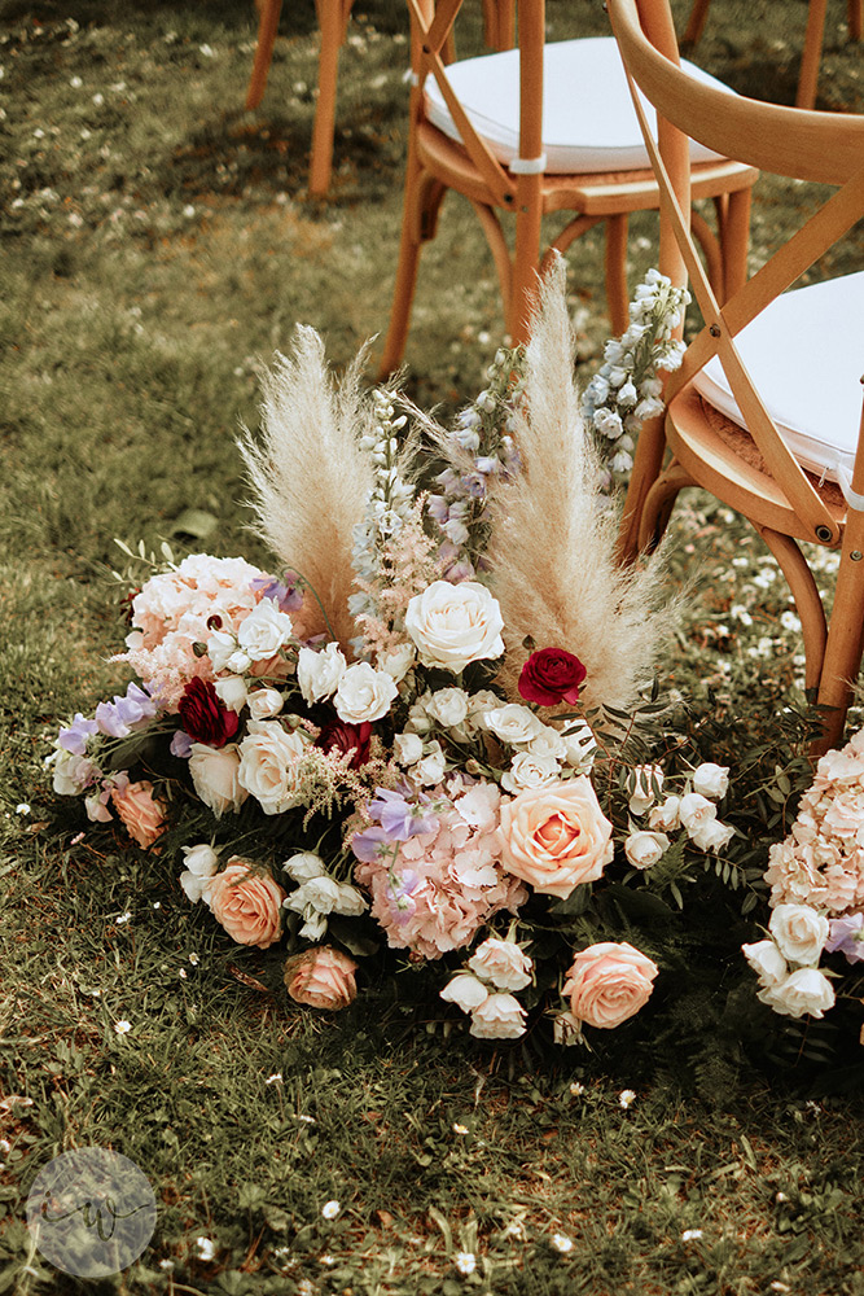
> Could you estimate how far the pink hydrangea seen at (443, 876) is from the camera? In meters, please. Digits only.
1.8
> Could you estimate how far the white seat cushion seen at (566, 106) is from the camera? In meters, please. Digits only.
2.4
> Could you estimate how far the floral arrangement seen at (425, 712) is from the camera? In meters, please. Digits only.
1.8
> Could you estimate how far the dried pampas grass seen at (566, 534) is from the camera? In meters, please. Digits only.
1.8
